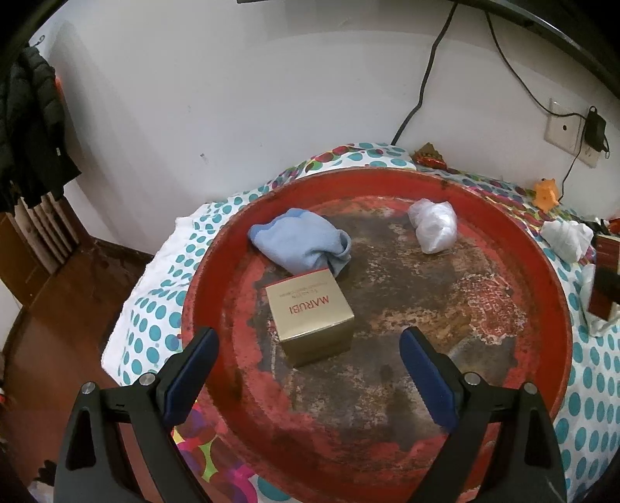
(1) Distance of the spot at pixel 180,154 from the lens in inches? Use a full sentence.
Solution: The spot at pixel 180,154 appears at a camera distance of 20.8 inches.
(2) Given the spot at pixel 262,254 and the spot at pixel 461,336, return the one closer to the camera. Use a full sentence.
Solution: The nearer to the camera, of the spot at pixel 262,254 and the spot at pixel 461,336, is the spot at pixel 461,336.
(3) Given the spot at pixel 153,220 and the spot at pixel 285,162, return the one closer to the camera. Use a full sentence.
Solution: Comparing how far the spot at pixel 153,220 and the spot at pixel 285,162 are from the camera, the nearer is the spot at pixel 285,162.
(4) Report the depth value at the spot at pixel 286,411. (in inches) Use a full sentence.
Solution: The camera sees the spot at pixel 286,411 at a depth of 5.2 inches.
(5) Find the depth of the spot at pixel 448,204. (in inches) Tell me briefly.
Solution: The spot at pixel 448,204 sits 7.9 inches from the camera.
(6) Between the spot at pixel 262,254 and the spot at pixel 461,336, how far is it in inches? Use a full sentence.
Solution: Going straight from the spot at pixel 461,336 to the spot at pixel 262,254 covers 7.7 inches.
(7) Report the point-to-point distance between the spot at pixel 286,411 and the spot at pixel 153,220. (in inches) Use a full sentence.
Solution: Measured point to point, the spot at pixel 286,411 and the spot at pixel 153,220 are 37.4 inches apart.
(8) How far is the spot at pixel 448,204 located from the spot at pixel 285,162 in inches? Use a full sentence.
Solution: The spot at pixel 448,204 and the spot at pixel 285,162 sit about 14.1 inches from each other.
